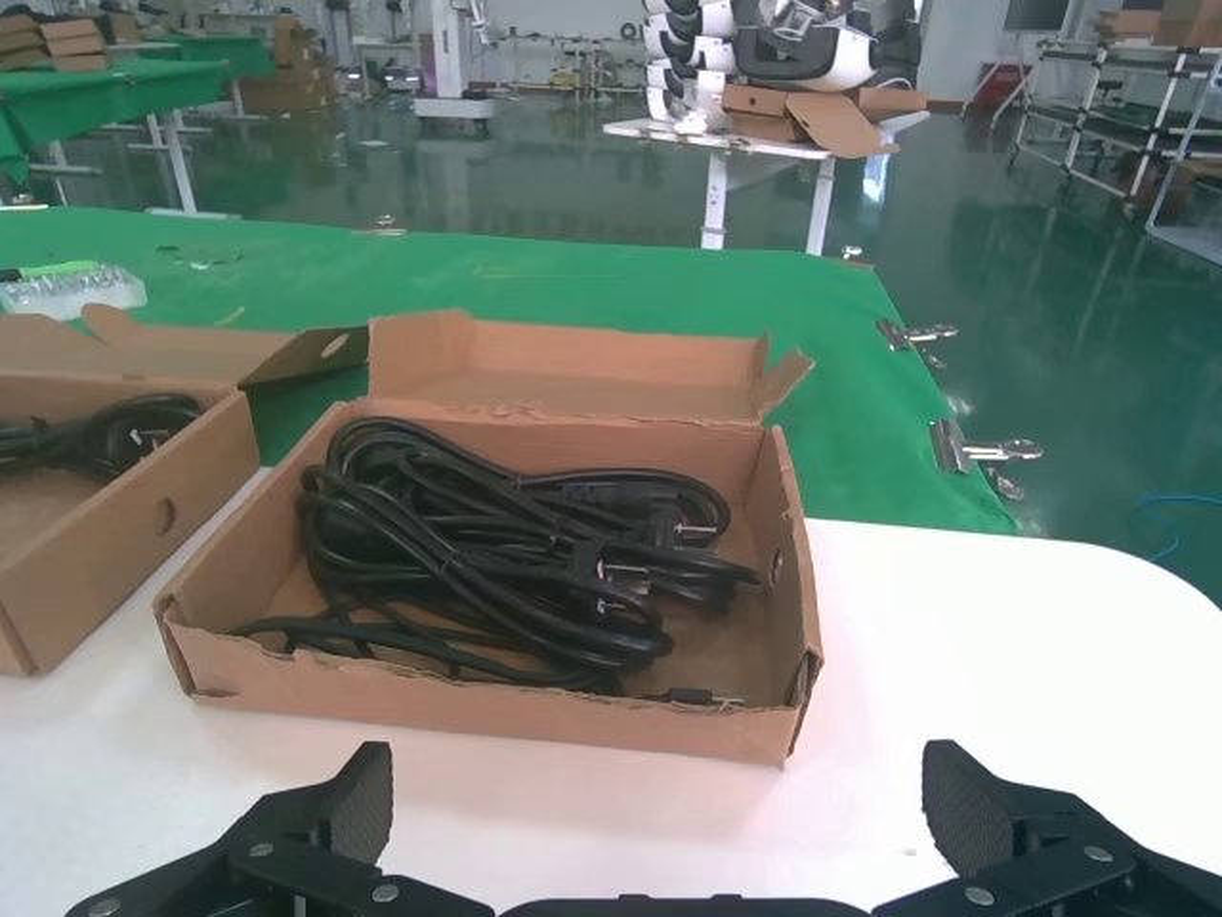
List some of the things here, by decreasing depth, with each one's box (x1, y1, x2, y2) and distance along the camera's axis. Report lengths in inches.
- white table: [351, 38, 420, 101], 213.1 in
- green cloth: [141, 34, 275, 78], 188.3 in
- metal shelf rack: [1010, 40, 1222, 216], 151.5 in
- green cloth: [0, 57, 225, 181], 92.6 in
- white table: [603, 111, 930, 256], 69.5 in
- open brown cardboard box: [722, 84, 928, 159], 63.1 in
- clear plastic package: [0, 264, 147, 321], 27.0 in
- silver metal clip: [876, 319, 959, 371], 26.5 in
- green cloth: [0, 208, 1016, 533], 20.6 in
- silver metal clip: [930, 418, 1044, 474], 19.6 in
- black power cable: [0, 394, 200, 483], 16.3 in
- black power cable: [233, 418, 758, 693], 13.4 in
- white table: [0, 522, 1222, 917], 13.0 in
- open brown cardboard box: [0, 306, 369, 674], 12.7 in
- open brown cardboard box: [157, 311, 823, 766], 12.5 in

